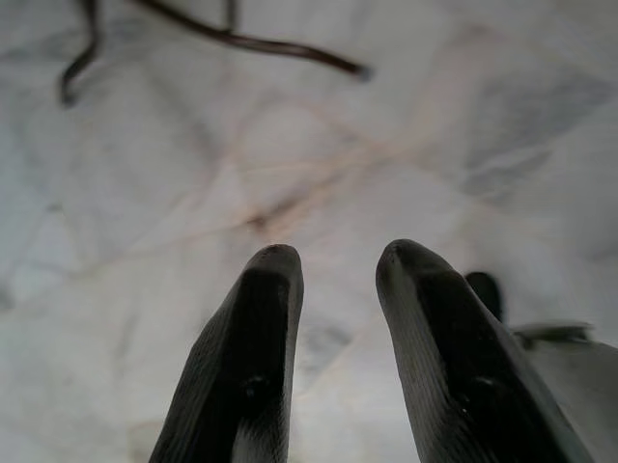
real distance point (319, 235) to point (407, 244): 0.613 m.
closer one (point (97, 107), point (306, 226)): Point (306, 226).
point (154, 266) camera range: 0.796 m.
camera distance point (266, 79) minus point (407, 244): 0.698 m.
